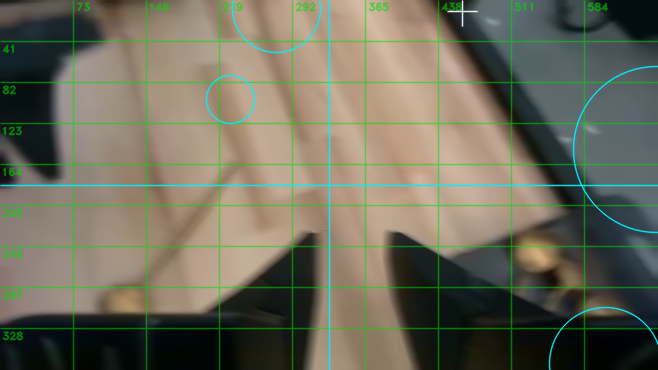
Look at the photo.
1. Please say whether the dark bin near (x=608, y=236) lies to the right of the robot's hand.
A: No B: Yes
B
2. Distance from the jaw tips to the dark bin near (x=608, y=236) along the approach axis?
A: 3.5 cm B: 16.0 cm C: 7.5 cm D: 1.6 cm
B
